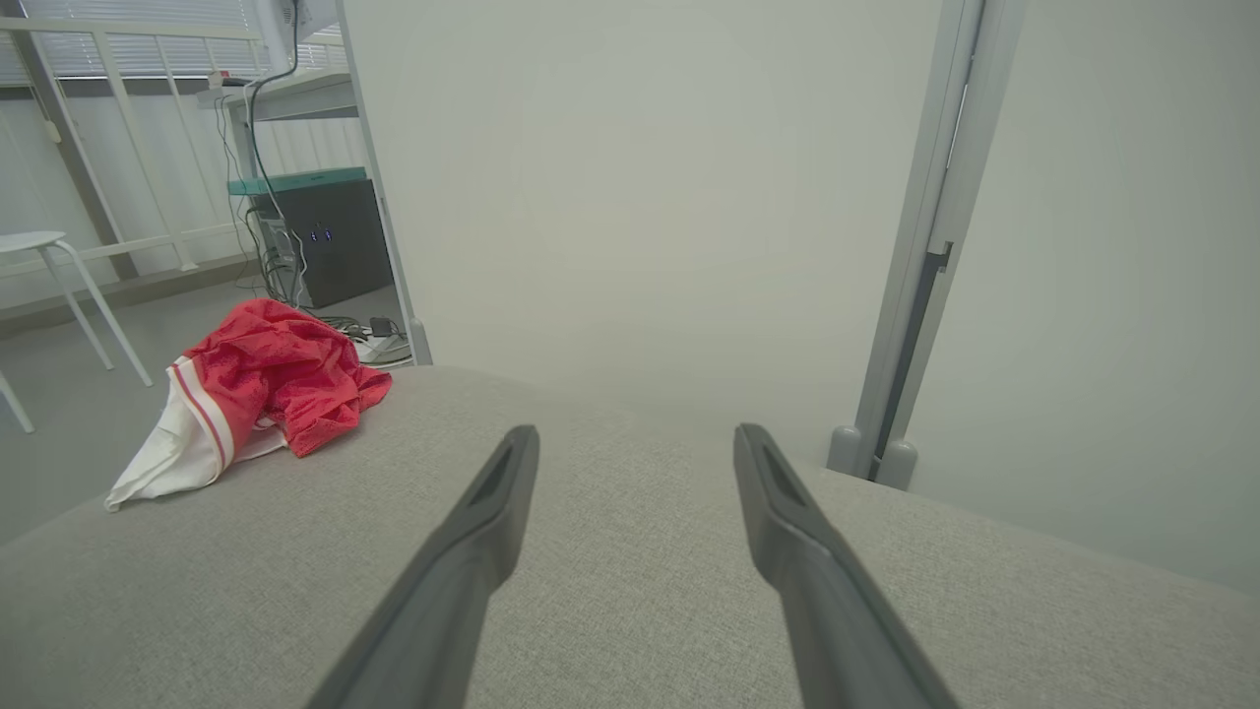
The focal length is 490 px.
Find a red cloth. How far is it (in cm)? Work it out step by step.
Position in the image: (282, 372)
Opposite edges: (242, 304), (321, 445)
Apparent span = √((321 − 242)² + (445 − 304)²) = 162 px
True span ≈ 14.4 cm
Distance = focal length × true span ÷ apparent span = 490 × 14.4 ÷ 162 = 43.6 cm
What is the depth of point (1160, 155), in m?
0.412
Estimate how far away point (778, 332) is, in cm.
69.1
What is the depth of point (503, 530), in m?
0.080
